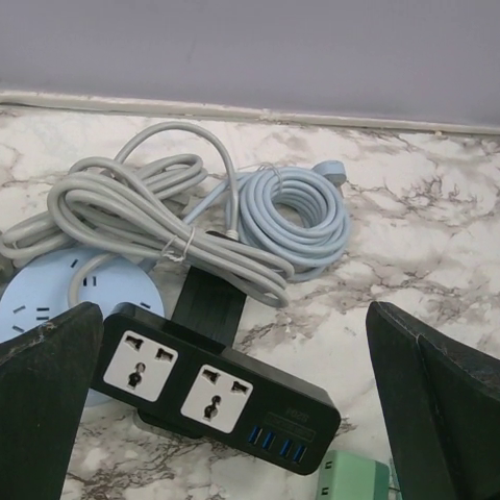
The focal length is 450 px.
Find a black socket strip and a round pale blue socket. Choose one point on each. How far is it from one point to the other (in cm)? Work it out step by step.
Black socket strip: at (214, 385), depth ≈ 27.1 cm
Round pale blue socket: at (36, 292), depth ≈ 30.2 cm
Difference across the image ≈ 13.4 cm
Depth difference = 30.2 − 27.1 = 3.1 cm
Straight-line distance = √(difference across the image² + depth difference²) = √(13.4² + 3.1²) = 13.8 cm
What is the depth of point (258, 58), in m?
0.457
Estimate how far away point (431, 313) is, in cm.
46.2
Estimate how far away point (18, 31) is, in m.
0.362
